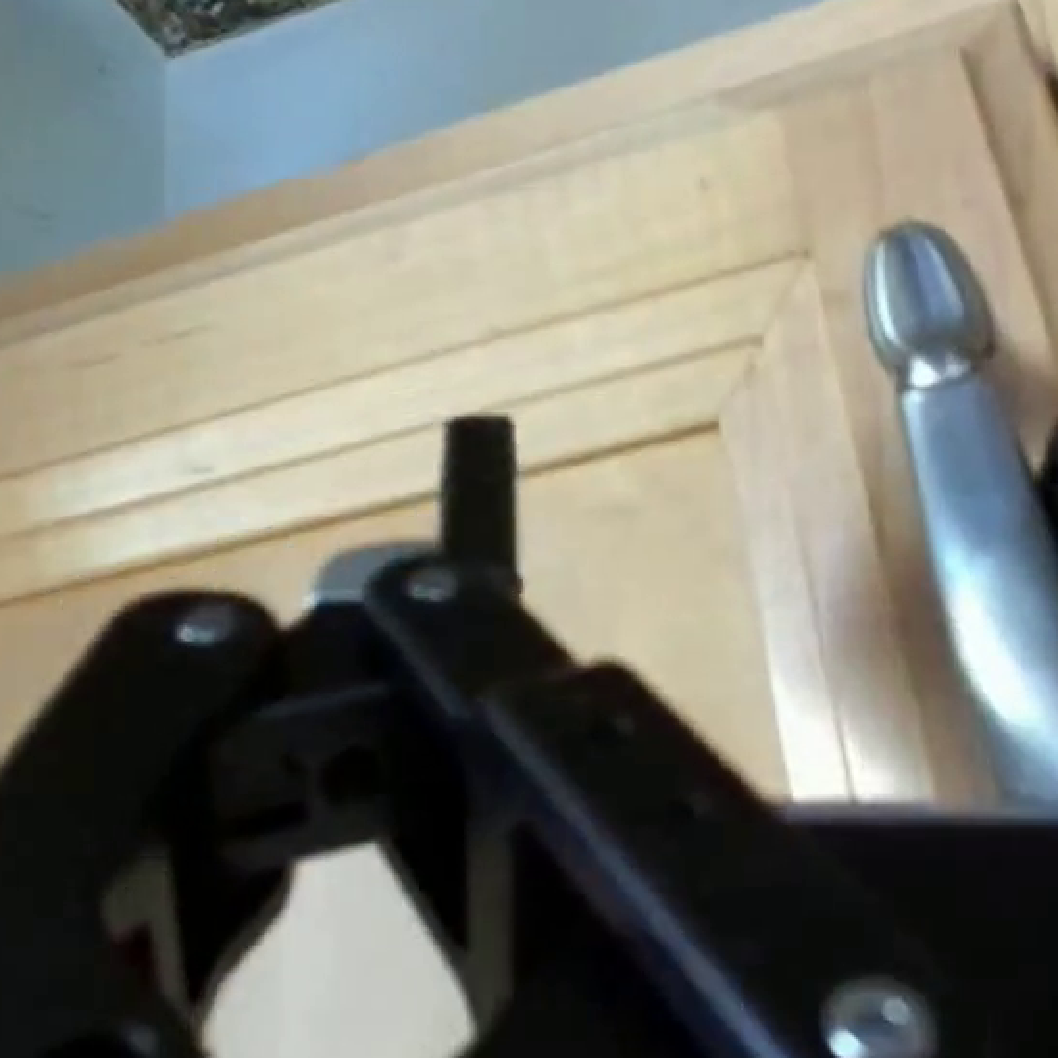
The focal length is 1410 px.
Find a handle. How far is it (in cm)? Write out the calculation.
Position in the image: (987, 553)
Edge pixels: (926, 533), (1037, 501)
Span in the image = sqrt((1037 - 926)^2 + (533 - 501)^2) = 116 px
Real span ≈ 1.3 cm
Depth = focal length * real span / span in the image = 1410 * 1.3 / 116 = 15.8 cm
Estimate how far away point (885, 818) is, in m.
0.096
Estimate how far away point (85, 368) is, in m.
0.244
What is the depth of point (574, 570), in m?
0.208
